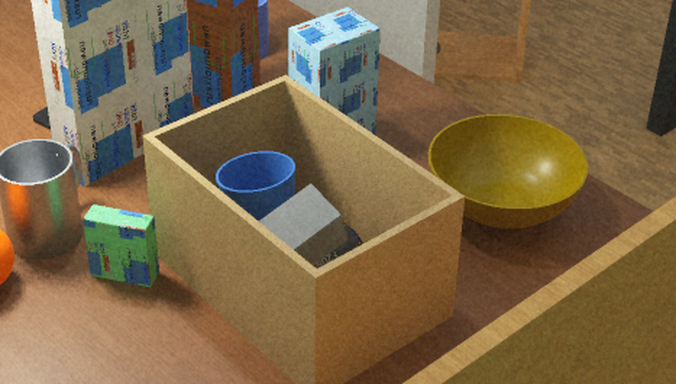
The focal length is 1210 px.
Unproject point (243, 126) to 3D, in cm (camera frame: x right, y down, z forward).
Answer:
(-11.0, -7.6, 141.1)

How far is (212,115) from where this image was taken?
1.367 m

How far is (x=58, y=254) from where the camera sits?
4.660ft

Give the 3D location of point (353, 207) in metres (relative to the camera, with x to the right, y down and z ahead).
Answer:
(0.019, 0.019, 1.409)

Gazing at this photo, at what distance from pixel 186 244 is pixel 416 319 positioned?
10.61 inches

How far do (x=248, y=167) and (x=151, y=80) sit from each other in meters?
0.248

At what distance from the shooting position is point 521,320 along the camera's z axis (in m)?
0.984

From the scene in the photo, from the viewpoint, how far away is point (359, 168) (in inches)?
53.80

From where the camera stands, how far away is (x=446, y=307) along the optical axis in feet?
4.381

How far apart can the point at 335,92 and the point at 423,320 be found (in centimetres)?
34.7

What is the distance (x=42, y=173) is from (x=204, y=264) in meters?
0.259

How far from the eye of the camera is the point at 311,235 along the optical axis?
4.110 feet

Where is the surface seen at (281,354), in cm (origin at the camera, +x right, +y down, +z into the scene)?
(-5.9, 17.0, 126.7)

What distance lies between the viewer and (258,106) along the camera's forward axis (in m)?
1.410

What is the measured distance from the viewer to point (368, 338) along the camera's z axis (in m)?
1.259

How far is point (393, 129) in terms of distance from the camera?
163.9 centimetres
